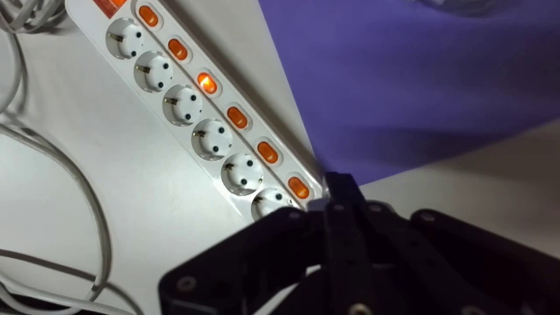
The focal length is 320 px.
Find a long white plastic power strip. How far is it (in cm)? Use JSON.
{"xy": [168, 69], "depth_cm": 30.8}
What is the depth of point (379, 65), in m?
0.30
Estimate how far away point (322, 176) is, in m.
0.32
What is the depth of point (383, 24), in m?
0.30
